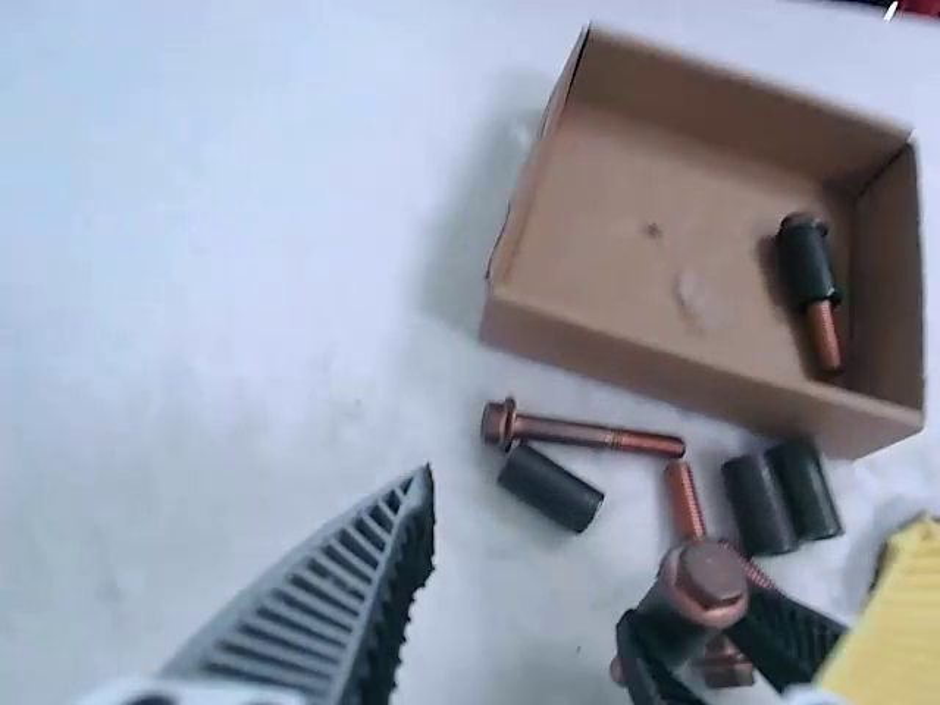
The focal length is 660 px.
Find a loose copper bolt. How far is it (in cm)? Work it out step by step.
Pixel: (580, 432)
Edge pixels: (482, 420), (675, 435)
Span in pixels = sqrt((675 - 482)**2 + (435 - 420)**2) = 194 px
Physical span ~ 7.4 cm
Depth = focal length * physical span / span in pixels = 660 * 7.4 / 194 = 25.2 cm
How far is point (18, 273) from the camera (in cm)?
25.9
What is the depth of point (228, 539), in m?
0.22
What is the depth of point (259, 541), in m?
0.22
